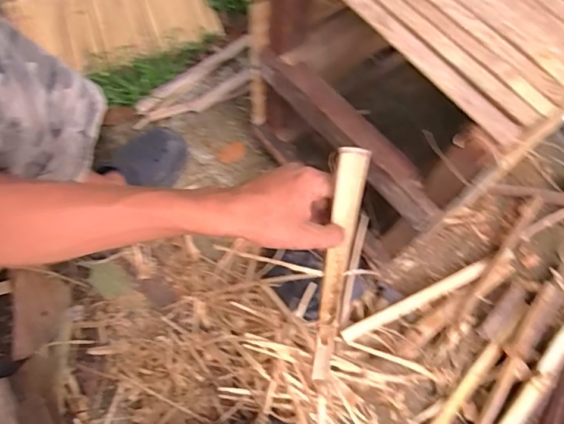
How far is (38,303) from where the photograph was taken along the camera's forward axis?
0.815 meters

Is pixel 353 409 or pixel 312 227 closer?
pixel 312 227

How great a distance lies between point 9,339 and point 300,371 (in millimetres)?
527

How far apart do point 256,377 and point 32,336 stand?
0.424m

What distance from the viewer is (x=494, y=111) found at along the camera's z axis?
1.374 feet

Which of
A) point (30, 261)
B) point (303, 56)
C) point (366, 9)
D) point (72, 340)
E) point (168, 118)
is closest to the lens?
point (30, 261)

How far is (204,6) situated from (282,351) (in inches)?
32.99

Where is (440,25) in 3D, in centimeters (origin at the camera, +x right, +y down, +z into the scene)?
(16.8, -19.8, 46.3)

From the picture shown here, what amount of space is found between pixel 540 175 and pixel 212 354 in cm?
78.3

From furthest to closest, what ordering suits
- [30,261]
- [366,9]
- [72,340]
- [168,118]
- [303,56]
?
[168,118] > [72,340] > [303,56] > [366,9] > [30,261]

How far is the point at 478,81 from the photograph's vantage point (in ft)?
1.429

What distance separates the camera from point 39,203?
34.8 cm

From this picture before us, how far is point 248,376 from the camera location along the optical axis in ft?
2.380

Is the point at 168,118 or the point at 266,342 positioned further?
the point at 168,118

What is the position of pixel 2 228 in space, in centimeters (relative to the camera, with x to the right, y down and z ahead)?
(-21.9, 1.3, 34.1)

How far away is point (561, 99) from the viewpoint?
16.90 inches

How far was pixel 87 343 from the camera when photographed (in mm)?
791

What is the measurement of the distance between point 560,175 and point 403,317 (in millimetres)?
488

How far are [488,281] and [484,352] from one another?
5.00 inches

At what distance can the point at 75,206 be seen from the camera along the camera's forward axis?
356 mm

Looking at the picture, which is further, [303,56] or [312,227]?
[303,56]

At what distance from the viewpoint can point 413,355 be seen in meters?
0.778

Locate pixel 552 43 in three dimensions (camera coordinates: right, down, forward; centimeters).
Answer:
(28.1, -17.5, 45.3)
